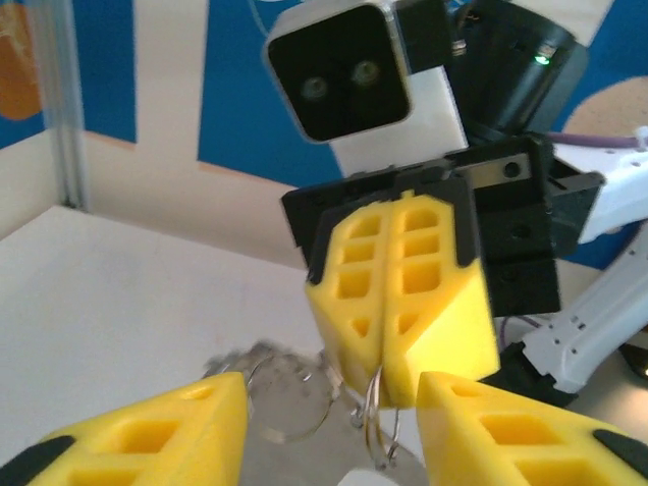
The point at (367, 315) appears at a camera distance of 10 centimetres.
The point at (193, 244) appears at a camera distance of 72 centimetres.
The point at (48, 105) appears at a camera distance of 66 centimetres.
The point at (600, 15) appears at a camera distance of 53 centimetres.
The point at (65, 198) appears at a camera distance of 76 centimetres.
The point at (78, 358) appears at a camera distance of 49 centimetres.
